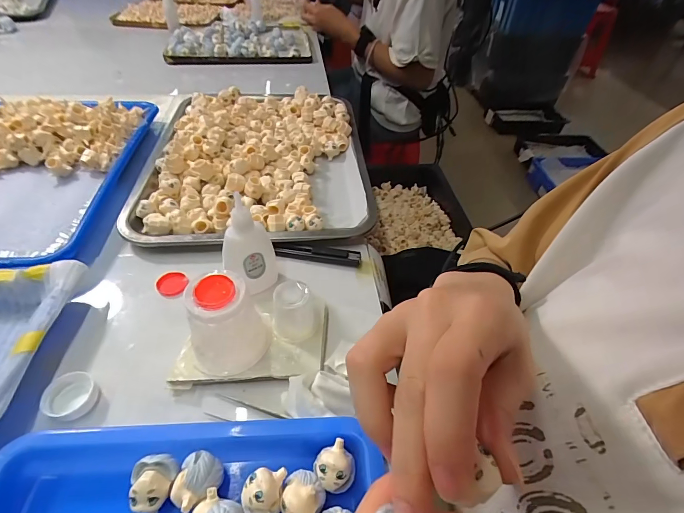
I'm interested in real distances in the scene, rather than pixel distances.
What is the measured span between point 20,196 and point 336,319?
378mm

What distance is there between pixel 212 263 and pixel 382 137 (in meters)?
0.90

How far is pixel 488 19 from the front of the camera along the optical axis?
7.484 feet

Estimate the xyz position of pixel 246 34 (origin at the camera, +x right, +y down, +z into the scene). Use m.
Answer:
(-0.210, -0.485, 0.783)

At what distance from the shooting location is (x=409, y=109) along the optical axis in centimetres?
100.7

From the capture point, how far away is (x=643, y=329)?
162 mm

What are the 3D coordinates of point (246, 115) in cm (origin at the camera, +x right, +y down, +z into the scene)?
(-13.8, -20.3, 51.6)

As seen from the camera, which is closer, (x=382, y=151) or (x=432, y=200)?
(x=432, y=200)

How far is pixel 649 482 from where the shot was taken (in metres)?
0.14

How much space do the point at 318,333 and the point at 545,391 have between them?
157mm

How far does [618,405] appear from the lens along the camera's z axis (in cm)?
15.5

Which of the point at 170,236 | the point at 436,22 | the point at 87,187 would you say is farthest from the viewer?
the point at 436,22

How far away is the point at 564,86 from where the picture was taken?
223.3cm

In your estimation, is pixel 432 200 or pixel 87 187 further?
pixel 432 200

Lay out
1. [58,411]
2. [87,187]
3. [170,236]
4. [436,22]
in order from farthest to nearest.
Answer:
1. [436,22]
2. [87,187]
3. [170,236]
4. [58,411]

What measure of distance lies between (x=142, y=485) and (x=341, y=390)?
12.0 cm

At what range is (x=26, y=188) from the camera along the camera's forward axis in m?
0.40

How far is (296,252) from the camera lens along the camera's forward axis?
354 mm

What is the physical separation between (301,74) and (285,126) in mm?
362

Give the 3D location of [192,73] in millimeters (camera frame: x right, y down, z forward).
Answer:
(-309, -377, 738)

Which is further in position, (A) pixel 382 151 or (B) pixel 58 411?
(A) pixel 382 151

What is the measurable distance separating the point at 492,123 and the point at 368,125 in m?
1.38

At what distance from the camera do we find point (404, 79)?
86.1cm
